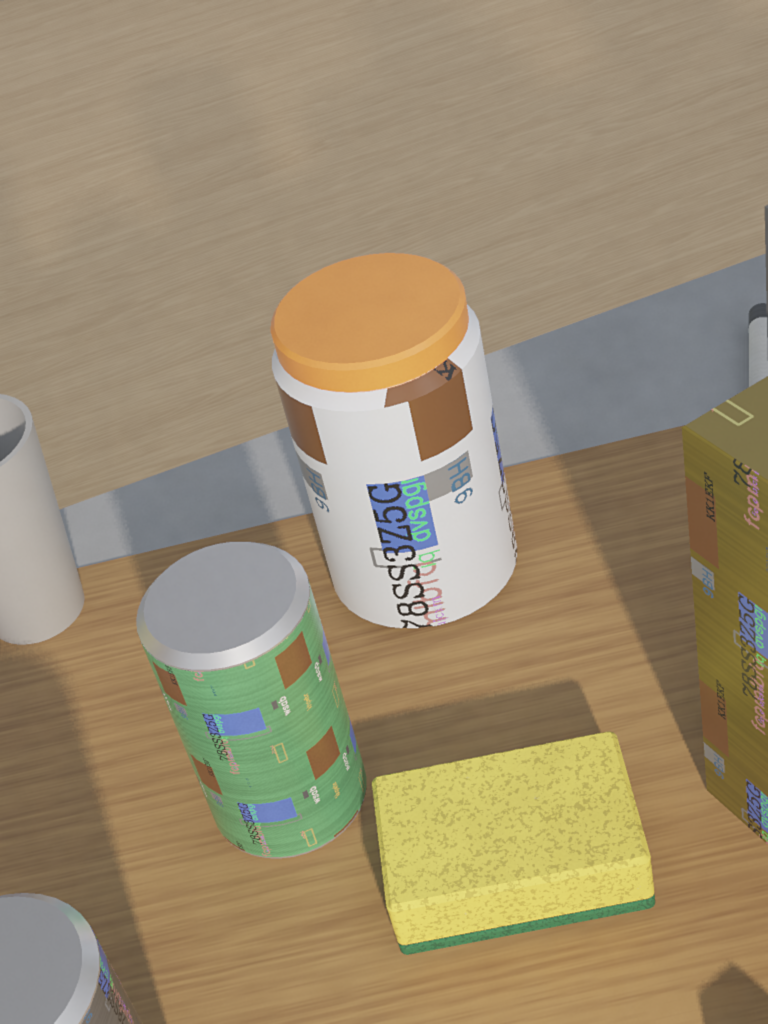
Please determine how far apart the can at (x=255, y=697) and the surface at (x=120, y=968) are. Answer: about 131 mm
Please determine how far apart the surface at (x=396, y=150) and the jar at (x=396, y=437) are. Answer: about 2129 mm
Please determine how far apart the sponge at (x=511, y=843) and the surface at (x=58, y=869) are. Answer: about 198 mm
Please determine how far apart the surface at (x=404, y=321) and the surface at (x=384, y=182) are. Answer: about 2029 mm
